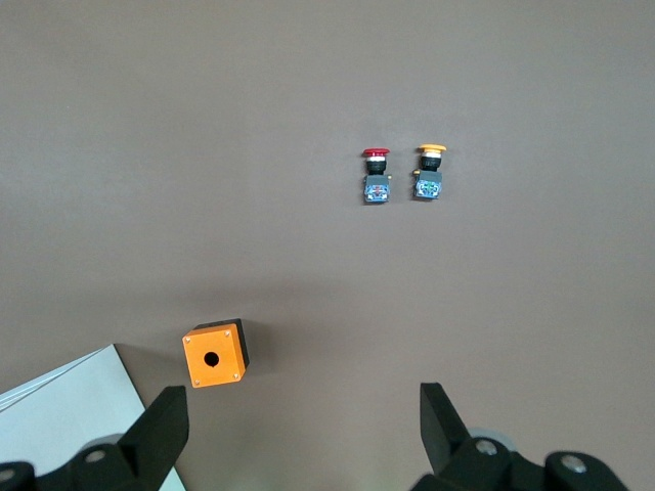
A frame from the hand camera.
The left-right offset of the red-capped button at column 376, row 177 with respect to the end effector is 8.2 cm to the right.
